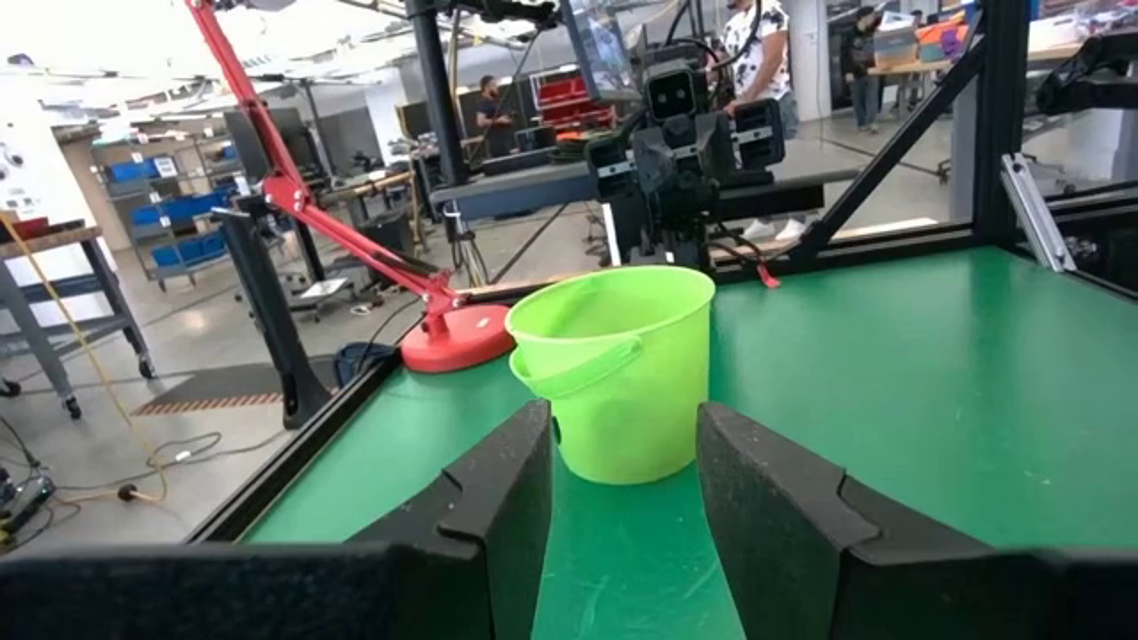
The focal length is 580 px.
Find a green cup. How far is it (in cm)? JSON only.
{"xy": [612, 372], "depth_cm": 34.7}
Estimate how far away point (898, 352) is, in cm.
48.2
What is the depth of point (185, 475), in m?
2.62
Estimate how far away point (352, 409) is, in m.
0.60
